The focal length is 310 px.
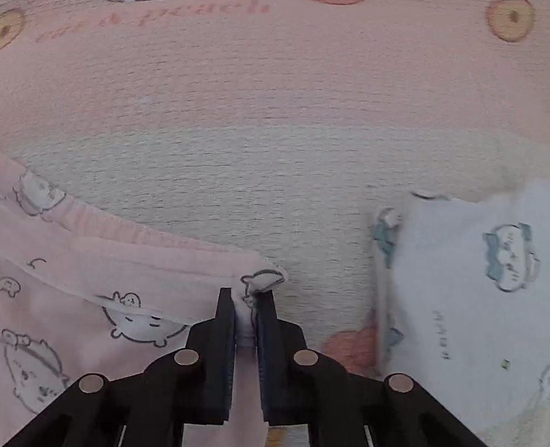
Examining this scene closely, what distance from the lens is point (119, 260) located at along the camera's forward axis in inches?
4.14

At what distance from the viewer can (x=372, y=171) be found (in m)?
0.14

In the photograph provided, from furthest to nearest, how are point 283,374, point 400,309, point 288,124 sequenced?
point 288,124, point 400,309, point 283,374

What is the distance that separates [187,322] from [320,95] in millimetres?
131

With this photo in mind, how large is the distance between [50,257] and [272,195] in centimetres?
10.1

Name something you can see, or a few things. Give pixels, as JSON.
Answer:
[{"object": "folded white garment", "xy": [505, 303]}]

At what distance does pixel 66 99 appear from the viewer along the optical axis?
0.15 meters

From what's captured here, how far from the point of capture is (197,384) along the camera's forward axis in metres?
0.07

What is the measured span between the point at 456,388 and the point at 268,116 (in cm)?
14.9

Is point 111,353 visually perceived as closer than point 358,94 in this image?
Yes

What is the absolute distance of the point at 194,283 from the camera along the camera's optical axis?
104 millimetres

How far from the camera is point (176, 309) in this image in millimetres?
101

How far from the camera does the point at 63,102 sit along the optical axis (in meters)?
0.15

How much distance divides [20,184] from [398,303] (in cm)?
17.8

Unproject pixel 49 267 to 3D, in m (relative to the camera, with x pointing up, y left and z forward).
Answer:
(-0.018, 0.092, 0.101)

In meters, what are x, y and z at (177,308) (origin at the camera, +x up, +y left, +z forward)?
(-0.030, 0.033, 0.101)

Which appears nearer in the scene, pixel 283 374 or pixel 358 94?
pixel 283 374

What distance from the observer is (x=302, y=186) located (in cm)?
13.9
